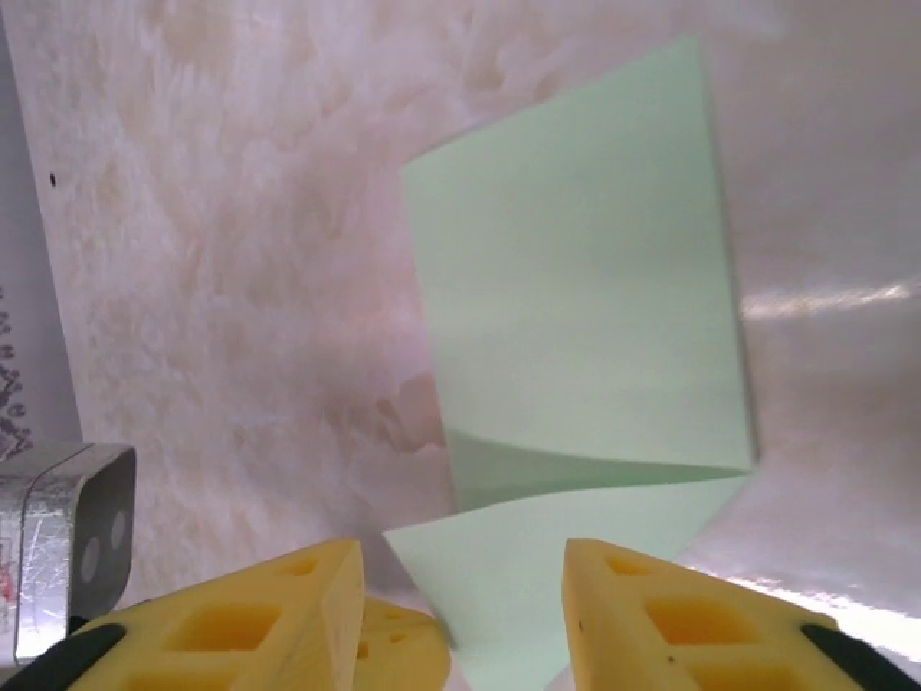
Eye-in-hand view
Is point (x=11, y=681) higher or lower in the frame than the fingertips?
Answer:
In the frame, point (x=11, y=681) appears lower than the fingertips.
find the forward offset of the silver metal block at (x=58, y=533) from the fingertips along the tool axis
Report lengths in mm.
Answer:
Around 16 millimeters to go.
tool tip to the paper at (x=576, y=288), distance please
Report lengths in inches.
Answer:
3.1 inches.
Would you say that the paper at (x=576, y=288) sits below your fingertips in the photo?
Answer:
No.
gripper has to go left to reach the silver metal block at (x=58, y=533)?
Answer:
Yes.
